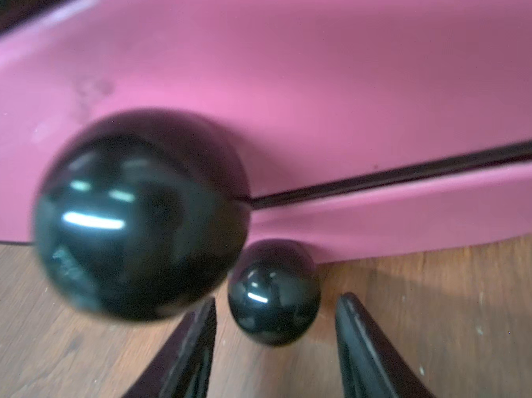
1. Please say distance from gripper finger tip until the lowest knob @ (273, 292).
2.5cm
